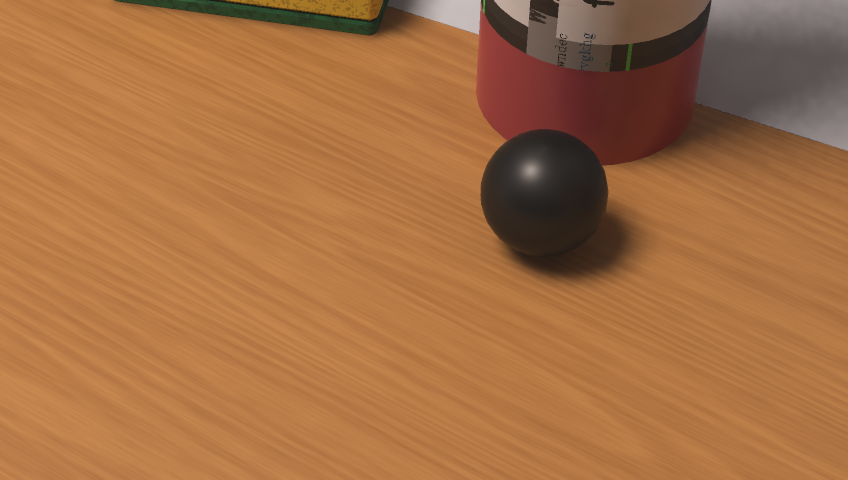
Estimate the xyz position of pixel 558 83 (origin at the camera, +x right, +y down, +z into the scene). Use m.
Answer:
(0.043, -0.050, 0.590)

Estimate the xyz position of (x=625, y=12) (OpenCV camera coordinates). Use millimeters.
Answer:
(62, -70, 568)

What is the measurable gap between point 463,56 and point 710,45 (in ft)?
0.293

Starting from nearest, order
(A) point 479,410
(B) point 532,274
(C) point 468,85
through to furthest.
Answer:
(A) point 479,410
(B) point 532,274
(C) point 468,85

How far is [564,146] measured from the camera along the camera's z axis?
0.559 meters

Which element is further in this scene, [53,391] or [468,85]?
[468,85]

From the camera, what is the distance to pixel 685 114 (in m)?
0.619

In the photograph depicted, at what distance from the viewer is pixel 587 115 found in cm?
59.7

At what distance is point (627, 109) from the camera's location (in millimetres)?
596

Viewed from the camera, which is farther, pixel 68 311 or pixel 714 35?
pixel 714 35

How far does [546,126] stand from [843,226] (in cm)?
10.1

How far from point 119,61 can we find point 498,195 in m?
0.164

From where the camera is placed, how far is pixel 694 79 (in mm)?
613

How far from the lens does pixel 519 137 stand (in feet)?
1.855

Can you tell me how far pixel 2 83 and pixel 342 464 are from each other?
207 millimetres

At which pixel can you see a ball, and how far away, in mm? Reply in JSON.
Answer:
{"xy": [544, 193], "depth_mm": 552}

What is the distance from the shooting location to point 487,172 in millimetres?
566

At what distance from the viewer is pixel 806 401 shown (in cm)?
53.9
